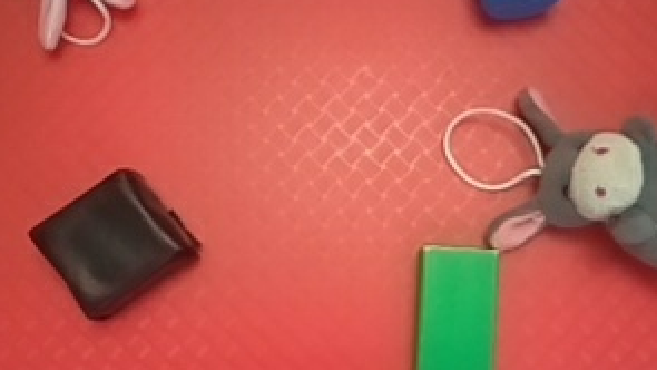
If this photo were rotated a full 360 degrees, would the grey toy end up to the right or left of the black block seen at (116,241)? right
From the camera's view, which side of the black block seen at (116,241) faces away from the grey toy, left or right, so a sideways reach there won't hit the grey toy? left
